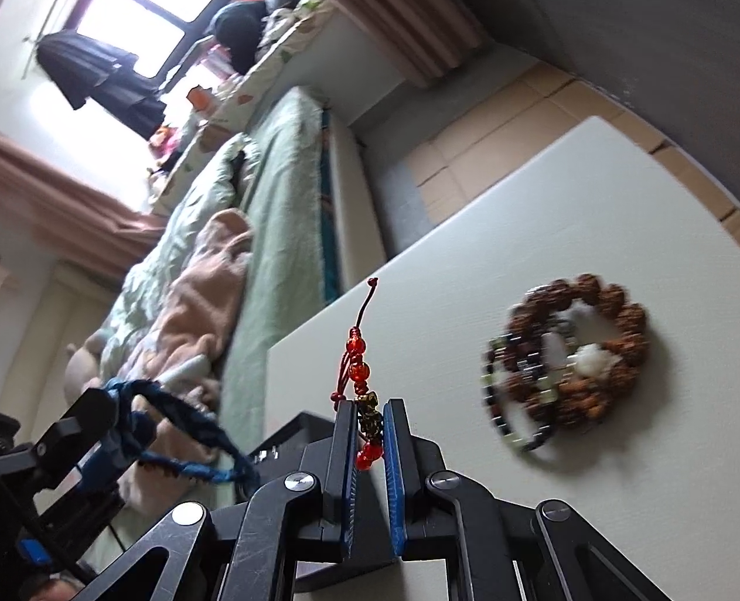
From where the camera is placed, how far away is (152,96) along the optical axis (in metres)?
1.700

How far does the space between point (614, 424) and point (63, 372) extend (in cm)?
249.3

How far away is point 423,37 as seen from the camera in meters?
1.197

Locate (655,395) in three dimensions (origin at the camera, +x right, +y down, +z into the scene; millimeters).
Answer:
(148, 46, 138)

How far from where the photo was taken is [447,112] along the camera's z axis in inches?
49.60

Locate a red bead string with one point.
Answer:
(361,380)

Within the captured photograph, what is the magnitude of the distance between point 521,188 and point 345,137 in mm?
1267

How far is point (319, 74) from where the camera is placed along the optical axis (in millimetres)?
1409

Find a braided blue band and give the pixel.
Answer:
(185, 427)

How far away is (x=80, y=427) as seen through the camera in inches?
4.09

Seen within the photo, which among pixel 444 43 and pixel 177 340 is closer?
pixel 177 340

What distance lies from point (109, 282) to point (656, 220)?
8.839 feet

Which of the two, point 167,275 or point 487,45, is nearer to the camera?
point 167,275

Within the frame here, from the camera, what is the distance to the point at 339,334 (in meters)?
0.349

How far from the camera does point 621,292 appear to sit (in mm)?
164

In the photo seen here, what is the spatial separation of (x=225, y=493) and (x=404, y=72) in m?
1.583

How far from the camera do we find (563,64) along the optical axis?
0.862 meters

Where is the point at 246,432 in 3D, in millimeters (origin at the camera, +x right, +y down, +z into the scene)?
(-145, 154, 388)

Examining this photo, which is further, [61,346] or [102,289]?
[102,289]
